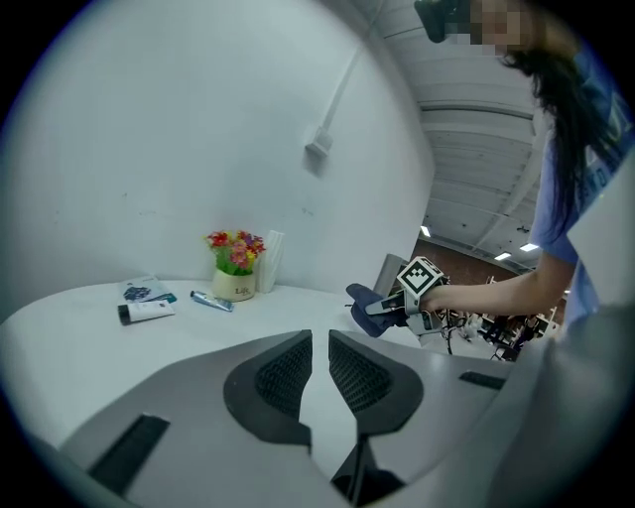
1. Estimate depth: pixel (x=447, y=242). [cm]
392.5
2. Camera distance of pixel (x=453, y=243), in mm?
3912
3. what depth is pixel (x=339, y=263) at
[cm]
83.9
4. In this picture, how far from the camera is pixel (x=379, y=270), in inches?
49.8
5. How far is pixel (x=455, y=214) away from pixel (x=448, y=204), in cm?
47.2
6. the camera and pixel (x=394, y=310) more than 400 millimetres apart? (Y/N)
N
